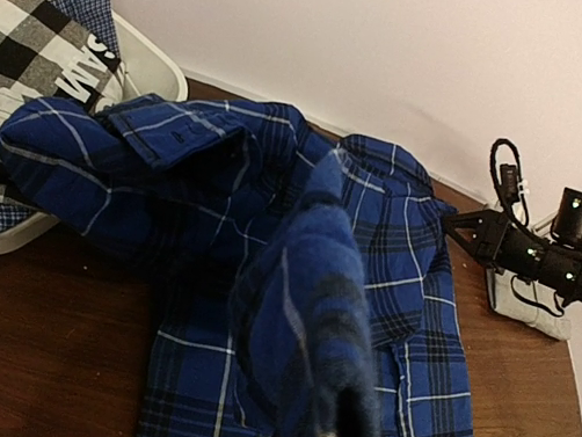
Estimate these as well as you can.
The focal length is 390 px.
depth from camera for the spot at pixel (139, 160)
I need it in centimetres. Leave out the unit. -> 21.1
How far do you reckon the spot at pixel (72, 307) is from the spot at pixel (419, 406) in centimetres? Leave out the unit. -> 35.7
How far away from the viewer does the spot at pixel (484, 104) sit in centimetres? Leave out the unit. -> 54.3
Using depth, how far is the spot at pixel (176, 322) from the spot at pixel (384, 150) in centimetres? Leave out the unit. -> 36.5
